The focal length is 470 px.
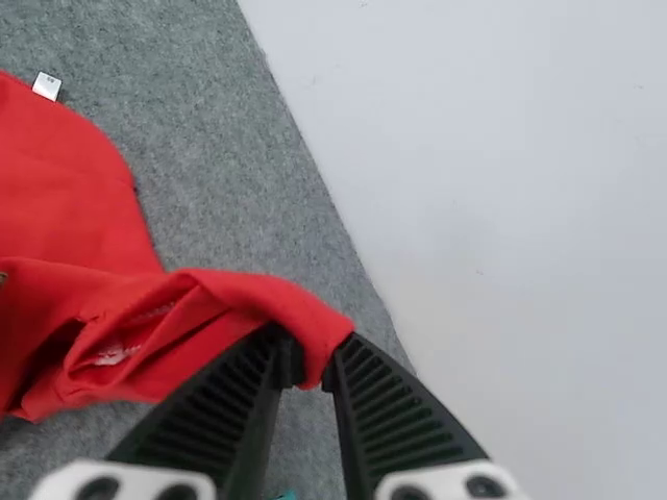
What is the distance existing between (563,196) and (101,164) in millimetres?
358

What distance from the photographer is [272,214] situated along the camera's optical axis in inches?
18.25

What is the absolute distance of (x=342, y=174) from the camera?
0.501 meters

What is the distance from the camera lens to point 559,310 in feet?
1.417

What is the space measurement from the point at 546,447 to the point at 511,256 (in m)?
0.230

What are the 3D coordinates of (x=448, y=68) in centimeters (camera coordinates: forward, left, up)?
(38.5, -8.6, 14.9)

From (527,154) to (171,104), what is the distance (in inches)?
11.93

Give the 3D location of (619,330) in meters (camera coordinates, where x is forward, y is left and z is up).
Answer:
(0.408, -0.238, -0.069)

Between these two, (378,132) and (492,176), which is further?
(378,132)

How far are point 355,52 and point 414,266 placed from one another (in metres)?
0.222

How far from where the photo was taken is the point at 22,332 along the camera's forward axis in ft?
0.802

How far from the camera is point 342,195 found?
51.5cm

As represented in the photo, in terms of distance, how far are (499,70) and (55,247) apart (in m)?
0.343

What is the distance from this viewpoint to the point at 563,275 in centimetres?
41.4

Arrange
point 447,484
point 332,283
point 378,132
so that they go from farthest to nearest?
point 332,283 > point 378,132 > point 447,484

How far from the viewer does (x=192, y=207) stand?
403 millimetres

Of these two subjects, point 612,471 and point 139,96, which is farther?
point 612,471

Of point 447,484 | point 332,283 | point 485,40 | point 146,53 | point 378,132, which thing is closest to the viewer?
point 447,484

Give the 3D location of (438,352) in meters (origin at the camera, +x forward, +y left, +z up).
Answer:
(0.548, -0.110, -0.119)

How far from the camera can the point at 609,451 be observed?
0.466 m

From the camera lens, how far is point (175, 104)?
1.349 ft

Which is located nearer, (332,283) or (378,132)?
(378,132)
